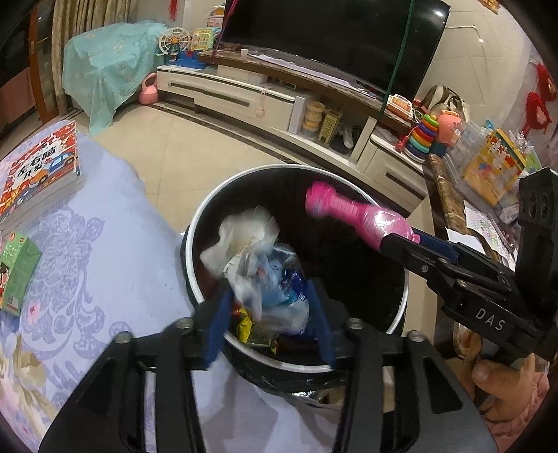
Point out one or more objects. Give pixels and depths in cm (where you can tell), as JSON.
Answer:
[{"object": "book", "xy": [37, 170]}, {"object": "table", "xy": [104, 264], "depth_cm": 14.6}, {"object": "trash bin", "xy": [400, 306], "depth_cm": 14.8}, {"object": "green carton", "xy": [17, 275]}]

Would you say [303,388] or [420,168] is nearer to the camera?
[303,388]

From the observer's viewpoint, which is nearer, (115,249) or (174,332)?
(174,332)

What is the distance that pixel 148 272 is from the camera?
15.1cm

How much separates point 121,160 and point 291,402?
0.333 m

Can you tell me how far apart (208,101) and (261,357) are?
1.414 meters

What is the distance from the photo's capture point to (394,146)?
824 mm

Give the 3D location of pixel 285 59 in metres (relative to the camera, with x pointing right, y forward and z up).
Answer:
(0.098, 0.927, 0.951)

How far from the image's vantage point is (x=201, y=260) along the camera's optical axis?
0.164 m

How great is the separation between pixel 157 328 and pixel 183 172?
943mm

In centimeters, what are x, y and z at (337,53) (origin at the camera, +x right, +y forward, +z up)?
(35.0, 78.1, 89.1)

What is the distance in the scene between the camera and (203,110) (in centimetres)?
125.3

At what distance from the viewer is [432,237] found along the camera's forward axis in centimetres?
14.7

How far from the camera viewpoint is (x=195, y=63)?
1.067 metres

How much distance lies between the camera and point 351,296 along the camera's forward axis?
239 mm

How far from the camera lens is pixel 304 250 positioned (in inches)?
12.00

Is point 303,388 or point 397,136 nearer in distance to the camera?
point 303,388

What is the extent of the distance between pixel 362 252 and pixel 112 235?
0.267m
